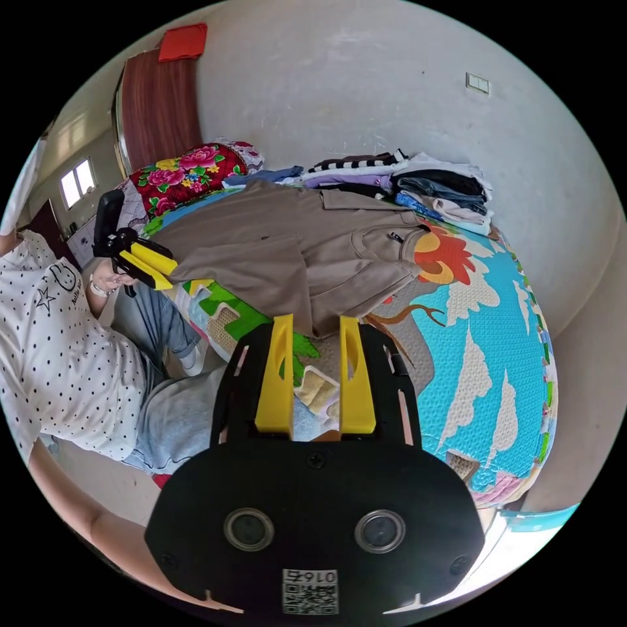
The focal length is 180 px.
Operator: The spot at pixel (310, 237) and the spot at pixel (477, 270): distance in cm? Leave out the unit.
Robot: 41.2
Operator: Give me the depth of the spot at pixel (343, 165). Answer in cm. Leave out the unit.
Robot: 65.5
Operator: Please report the distance between the lens and the spot at pixel (310, 237). Answer in cm. Leave out the unit.
Robot: 40.8
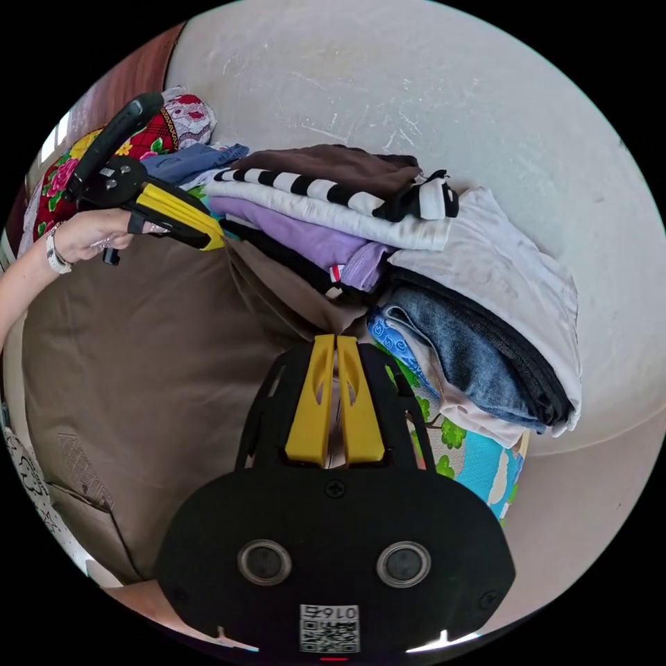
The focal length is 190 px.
Operator: The spot at pixel (387, 207) and the spot at pixel (485, 285): distance in cm? Leave out the unit.
Robot: 14.6
Operator: Give me the depth of the spot at pixel (387, 207). Answer in cm. Leave out the unit.
Robot: 19.8
Operator: Please report the distance between the lens and the spot at pixel (485, 285). Answer in cm. Leave out the unit.
Robot: 17.8
